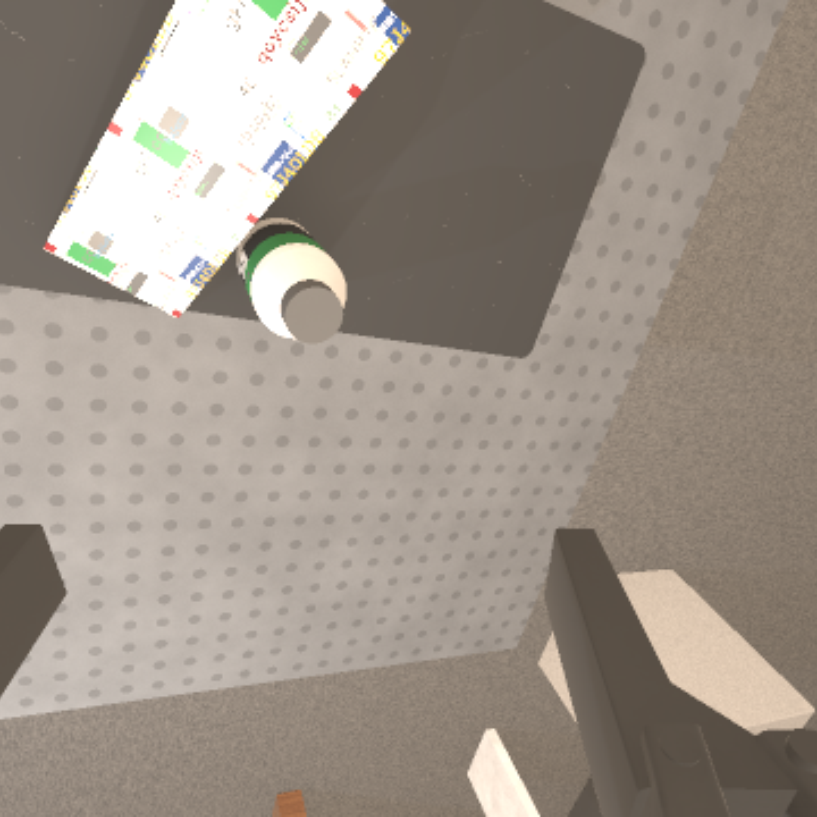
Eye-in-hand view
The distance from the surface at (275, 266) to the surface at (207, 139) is 69 millimetres.
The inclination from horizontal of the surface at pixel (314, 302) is 1°.
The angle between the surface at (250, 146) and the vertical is 64°.
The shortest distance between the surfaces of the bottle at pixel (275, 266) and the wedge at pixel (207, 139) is 7 millimetres.
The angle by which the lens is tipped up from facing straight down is 36°.
